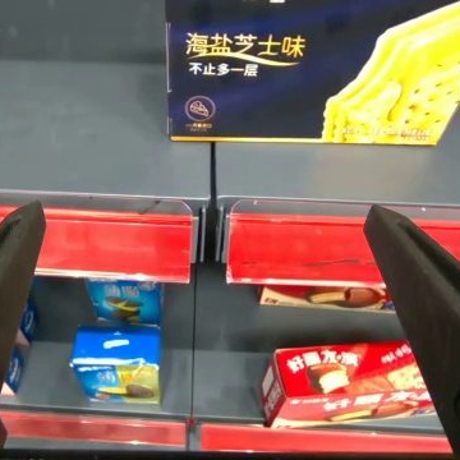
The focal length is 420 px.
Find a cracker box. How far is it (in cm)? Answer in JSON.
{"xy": [309, 70], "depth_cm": 22.3}
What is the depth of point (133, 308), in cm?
56.8
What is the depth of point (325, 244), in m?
0.232
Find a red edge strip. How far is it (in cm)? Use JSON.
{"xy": [235, 438], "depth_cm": 54.0}
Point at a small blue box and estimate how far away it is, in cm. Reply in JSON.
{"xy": [116, 352], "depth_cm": 46.2}
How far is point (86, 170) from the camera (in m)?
0.244
